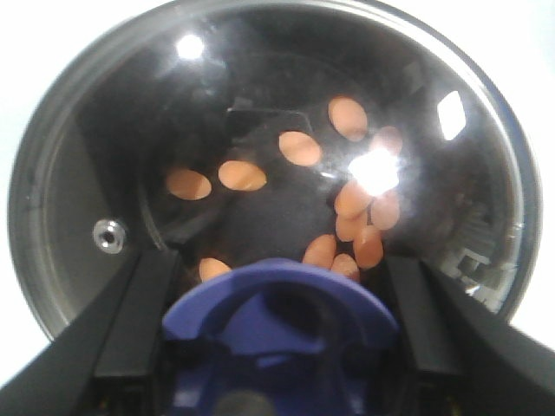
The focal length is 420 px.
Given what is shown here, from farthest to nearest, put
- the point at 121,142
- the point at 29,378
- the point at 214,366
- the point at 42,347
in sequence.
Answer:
the point at 42,347
the point at 121,142
the point at 214,366
the point at 29,378

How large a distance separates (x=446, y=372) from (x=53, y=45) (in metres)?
0.242

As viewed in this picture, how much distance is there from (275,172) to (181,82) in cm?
6.6

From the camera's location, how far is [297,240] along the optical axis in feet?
0.752

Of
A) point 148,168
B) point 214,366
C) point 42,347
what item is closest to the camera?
point 214,366

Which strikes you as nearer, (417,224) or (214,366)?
(214,366)

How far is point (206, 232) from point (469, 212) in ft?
0.432

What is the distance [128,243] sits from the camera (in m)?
0.211

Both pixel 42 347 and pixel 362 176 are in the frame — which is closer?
pixel 362 176

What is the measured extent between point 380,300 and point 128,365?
5.7 centimetres

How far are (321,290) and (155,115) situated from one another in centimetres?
14.4

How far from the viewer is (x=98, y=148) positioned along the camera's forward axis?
18.5cm

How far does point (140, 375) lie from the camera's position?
0.237 ft

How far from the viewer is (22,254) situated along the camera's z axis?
6.21 inches

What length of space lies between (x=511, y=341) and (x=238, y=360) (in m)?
0.056

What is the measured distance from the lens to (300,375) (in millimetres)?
97

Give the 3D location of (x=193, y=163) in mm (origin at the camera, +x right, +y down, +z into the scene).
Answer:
(-45, -14, 228)

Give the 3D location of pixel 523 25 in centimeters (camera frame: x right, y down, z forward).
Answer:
(13.2, -8.8, 23.2)

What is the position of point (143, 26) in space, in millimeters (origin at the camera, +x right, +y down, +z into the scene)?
(-54, -65, 170)

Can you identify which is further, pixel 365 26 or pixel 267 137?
pixel 267 137

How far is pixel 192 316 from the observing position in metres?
0.088

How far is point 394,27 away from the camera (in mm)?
168

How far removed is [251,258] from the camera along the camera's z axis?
0.232 m
